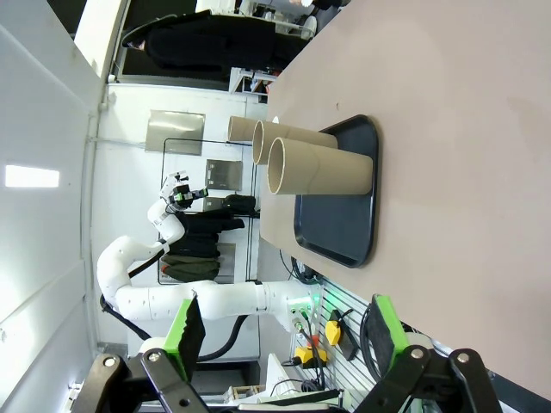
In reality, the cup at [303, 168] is 7.1 centimeters wide.
